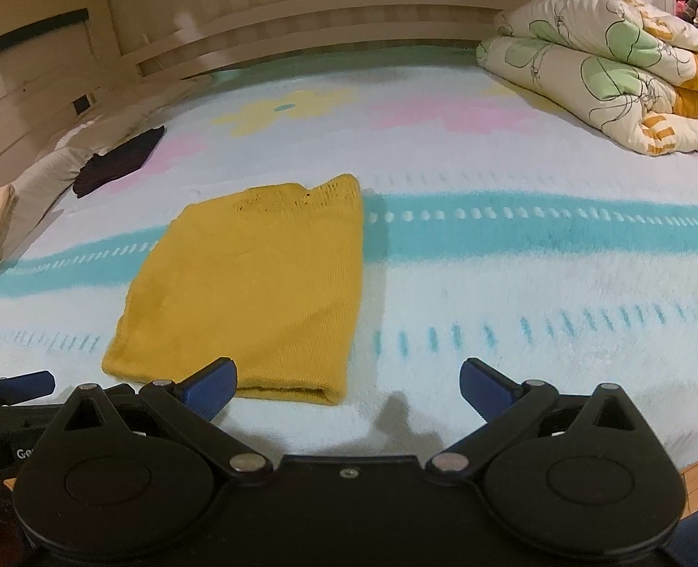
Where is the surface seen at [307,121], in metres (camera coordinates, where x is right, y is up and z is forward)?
(-0.075, 0.292, 0.576)

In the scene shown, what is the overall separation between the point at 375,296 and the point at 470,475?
0.672 ft

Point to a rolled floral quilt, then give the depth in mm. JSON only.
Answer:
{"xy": [613, 63], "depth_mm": 367}

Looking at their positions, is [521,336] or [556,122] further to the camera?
[556,122]

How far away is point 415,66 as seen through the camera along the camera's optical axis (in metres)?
0.819

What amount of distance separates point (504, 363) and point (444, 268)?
0.310 ft

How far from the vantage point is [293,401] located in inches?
8.04

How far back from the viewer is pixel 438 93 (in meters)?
0.615

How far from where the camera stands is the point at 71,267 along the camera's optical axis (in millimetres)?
356

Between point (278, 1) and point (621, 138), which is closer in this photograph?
point (621, 138)

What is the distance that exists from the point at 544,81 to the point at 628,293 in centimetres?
52.6

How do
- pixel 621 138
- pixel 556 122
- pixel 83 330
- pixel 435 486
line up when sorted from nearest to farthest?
1. pixel 435 486
2. pixel 83 330
3. pixel 621 138
4. pixel 556 122

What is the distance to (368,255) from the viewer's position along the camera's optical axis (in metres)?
0.290

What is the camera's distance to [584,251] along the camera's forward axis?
261 millimetres

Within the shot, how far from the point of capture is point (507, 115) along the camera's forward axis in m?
0.504

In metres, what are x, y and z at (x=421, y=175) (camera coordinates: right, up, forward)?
(0.083, 0.123, 0.378)

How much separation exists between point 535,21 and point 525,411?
0.827 meters

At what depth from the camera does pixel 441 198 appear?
34.0cm
